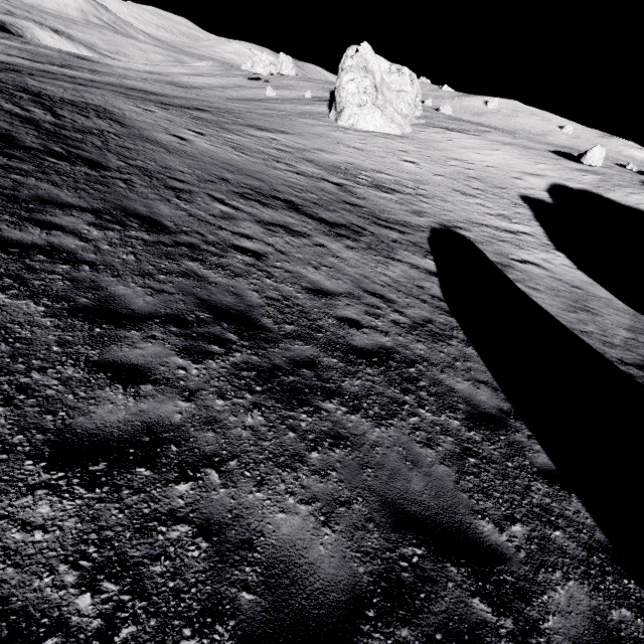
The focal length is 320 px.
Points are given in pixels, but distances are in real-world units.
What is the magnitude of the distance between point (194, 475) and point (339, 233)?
996 centimetres

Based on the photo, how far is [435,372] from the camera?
5945 mm

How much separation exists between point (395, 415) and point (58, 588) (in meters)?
3.74

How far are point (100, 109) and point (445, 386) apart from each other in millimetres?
21263

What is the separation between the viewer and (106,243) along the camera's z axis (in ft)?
19.5

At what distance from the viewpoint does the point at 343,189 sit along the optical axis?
17.4 metres

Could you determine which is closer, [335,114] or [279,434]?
[279,434]

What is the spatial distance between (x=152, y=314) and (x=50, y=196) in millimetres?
4536

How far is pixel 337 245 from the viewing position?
1053 cm

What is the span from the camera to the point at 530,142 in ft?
130

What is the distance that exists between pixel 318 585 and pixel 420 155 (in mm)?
32620

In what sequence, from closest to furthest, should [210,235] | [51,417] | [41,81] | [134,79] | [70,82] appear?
[51,417] < [210,235] < [41,81] < [70,82] < [134,79]

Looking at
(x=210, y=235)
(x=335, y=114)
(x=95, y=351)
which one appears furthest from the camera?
(x=335, y=114)

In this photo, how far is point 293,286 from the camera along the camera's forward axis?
7148 mm

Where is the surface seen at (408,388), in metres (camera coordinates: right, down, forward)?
(1.41, 1.10, 5.27)

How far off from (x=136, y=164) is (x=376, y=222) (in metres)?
9.37

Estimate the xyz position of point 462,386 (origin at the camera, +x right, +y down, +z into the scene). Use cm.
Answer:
(253, 117, 580)

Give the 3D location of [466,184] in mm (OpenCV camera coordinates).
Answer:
(11155, -10611, 24875)

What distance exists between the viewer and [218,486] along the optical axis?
2889 mm

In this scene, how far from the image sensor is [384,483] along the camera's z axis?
3500mm

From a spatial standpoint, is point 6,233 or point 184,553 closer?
point 184,553

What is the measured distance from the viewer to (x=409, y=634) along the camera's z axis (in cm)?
242

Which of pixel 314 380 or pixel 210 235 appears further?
pixel 210 235
